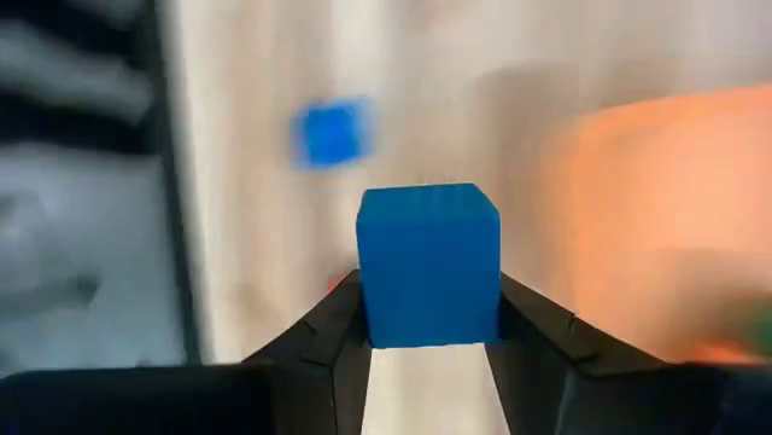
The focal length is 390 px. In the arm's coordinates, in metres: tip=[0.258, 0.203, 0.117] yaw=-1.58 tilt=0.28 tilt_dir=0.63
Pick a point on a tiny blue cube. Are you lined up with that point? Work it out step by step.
Tiny blue cube: pixel (428, 262)
Spot straight below the gripper: (431, 286)
Gap right in the picture ≈ 0.001 m
Gap up in the picture ≈ 0.013 m
Picture right, in the arm's axes = (cos(yaw), sin(yaw)) = (cos(-1.58), sin(-1.58)) = (-0.009, -1.000)
Picture up, in the arm's axes = (-sin(yaw), cos(yaw)) = (1.000, -0.009)
Move = gap right × picture right + gap up × picture up = 0.001 × (-0.009, -1.000) + 0.013 × (1.000, -0.009) = (0.013, -0.001) m
New position = tip + move = (0.258, 0.203) + (0.013, -0.001) = (0.271, 0.202) m
Length of the move = √(0.013² + (-0.001)²) = 0.013 m
Lined up (within 0.02 m)? 0.013 < 0.02, so yes
